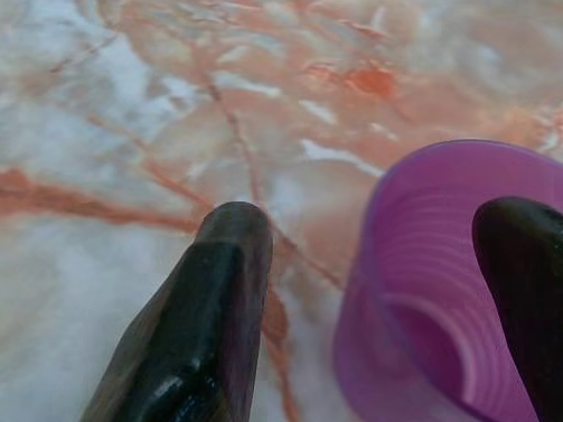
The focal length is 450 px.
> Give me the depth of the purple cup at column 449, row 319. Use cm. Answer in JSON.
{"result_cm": 17.8}
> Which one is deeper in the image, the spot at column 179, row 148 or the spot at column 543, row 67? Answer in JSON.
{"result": "spot at column 543, row 67"}
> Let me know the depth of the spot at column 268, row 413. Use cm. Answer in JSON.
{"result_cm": 15.6}
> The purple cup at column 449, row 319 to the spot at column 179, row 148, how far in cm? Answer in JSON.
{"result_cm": 14.3}
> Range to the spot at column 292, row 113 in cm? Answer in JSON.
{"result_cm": 24.2}
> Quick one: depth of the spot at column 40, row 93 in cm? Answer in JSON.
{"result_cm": 23.2}
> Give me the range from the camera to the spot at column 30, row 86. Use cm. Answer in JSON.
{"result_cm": 23.3}
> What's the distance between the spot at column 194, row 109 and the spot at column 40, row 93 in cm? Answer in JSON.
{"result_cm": 7.5}
